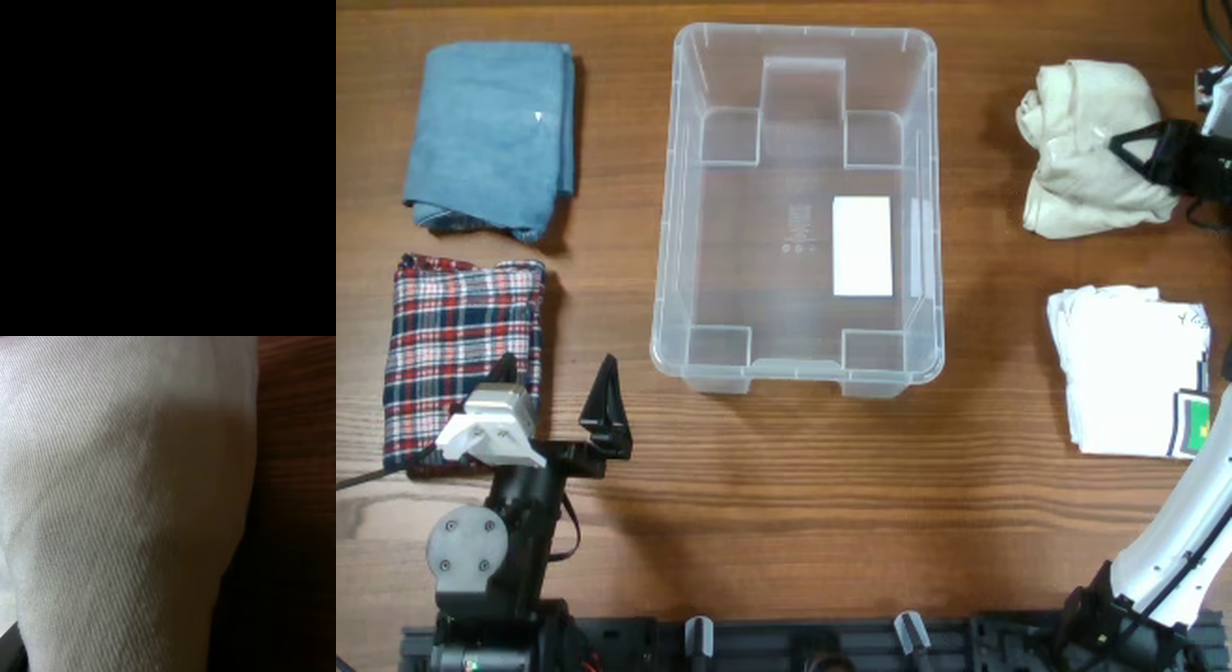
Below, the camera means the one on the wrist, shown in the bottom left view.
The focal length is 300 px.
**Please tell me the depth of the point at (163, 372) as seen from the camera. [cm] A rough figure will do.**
7 cm.

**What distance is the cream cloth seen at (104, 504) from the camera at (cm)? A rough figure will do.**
6 cm.

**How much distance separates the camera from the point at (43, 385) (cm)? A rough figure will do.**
7 cm.

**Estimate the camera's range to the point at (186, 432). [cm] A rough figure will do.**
7 cm.

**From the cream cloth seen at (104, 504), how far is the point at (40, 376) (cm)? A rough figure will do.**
4 cm.

